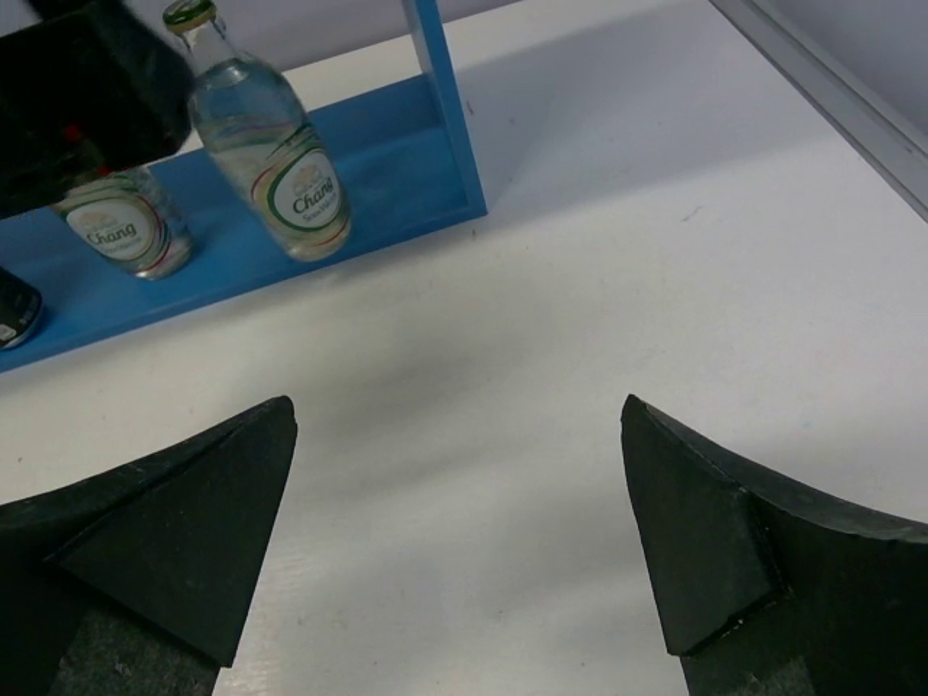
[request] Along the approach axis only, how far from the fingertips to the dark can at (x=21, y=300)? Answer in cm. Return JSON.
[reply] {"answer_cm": 20.9}
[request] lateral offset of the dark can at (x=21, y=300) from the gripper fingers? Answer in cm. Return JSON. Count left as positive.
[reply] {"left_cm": 33.5}
